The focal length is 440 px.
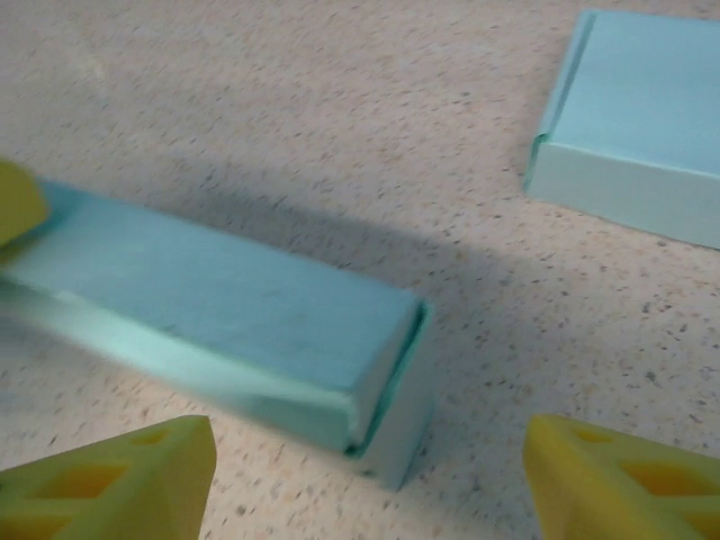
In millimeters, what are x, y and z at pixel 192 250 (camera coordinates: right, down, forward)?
(-44, -6, 114)

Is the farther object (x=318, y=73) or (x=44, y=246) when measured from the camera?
(x=318, y=73)

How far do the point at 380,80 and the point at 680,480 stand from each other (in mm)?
284

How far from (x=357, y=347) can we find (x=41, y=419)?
0.209 metres

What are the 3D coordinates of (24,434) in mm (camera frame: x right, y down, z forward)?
(-166, 79, 215)

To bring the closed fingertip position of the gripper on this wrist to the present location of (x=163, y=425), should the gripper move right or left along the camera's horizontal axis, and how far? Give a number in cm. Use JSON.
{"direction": "left", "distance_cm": 4.0}

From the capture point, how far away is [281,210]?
0.843 feet

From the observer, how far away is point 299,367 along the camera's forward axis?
0.300 ft

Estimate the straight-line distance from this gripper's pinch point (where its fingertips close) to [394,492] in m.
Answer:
0.102

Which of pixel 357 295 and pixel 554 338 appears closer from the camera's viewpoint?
pixel 357 295

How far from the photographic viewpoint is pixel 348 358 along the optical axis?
93mm

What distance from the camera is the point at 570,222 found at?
22.4 centimetres

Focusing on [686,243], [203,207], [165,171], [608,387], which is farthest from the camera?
[165,171]

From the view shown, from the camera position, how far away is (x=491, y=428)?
0.184 meters

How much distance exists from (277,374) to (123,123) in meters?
0.307

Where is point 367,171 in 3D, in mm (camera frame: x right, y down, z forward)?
(3, -61, 261)

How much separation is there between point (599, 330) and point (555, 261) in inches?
1.52

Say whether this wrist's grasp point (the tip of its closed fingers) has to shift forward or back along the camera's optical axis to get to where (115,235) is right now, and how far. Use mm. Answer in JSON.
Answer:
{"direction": "forward", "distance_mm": 24}

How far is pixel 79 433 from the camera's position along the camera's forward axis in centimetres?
21.1

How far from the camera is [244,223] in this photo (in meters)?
0.257

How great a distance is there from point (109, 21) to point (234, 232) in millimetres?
287

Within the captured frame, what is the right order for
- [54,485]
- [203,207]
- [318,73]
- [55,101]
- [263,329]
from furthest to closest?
[55,101] → [318,73] → [203,207] → [263,329] → [54,485]

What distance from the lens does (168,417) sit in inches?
8.19

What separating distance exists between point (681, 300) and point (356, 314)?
17.4 centimetres

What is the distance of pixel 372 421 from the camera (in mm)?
103

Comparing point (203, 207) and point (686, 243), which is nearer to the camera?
point (686, 243)

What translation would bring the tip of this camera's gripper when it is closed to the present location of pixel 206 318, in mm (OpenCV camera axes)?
(-37, -25, 7)
